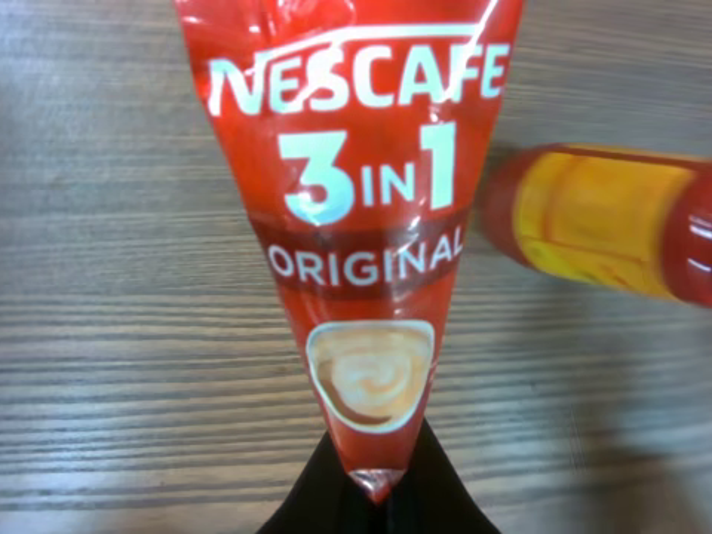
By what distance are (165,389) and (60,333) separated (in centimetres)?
5.5

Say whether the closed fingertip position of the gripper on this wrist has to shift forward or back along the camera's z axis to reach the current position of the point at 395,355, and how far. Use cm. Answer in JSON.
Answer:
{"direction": "back", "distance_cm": 3.4}

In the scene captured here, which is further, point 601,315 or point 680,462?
point 680,462

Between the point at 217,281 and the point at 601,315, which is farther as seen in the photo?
the point at 601,315

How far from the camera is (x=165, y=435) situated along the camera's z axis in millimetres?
252

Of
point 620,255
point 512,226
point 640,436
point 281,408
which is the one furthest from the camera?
point 640,436

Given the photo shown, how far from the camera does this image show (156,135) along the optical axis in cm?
22.3

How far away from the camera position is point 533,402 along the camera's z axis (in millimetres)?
284

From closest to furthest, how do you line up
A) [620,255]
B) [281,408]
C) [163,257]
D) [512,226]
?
[620,255] < [512,226] < [163,257] < [281,408]

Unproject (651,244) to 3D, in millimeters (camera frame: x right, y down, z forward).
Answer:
(90, -7, 141)

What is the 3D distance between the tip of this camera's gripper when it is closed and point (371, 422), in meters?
0.03

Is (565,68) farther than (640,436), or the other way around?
(640,436)

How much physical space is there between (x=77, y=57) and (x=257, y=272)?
0.12 meters

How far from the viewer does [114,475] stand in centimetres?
25.3

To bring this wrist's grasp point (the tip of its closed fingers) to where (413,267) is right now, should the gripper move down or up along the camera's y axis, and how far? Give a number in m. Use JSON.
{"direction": "up", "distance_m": 0.034}

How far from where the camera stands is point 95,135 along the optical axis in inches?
8.64

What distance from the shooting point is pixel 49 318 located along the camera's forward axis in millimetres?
232

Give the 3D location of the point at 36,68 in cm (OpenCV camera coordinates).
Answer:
(-13.6, -8.4, 21.1)

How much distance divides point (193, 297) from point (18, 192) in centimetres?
8.7

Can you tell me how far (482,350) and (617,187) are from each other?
0.14 meters

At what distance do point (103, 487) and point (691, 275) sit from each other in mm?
279

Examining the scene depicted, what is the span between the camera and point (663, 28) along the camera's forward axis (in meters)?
0.25

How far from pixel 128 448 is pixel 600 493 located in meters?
0.29

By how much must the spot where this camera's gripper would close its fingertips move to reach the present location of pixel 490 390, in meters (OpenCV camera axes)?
(0.074, 0.038, 0.182)

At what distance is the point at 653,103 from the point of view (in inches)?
10.07

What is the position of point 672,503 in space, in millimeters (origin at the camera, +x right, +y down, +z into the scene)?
(220, 165, 319)

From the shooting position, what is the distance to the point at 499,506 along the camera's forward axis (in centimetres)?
29.5
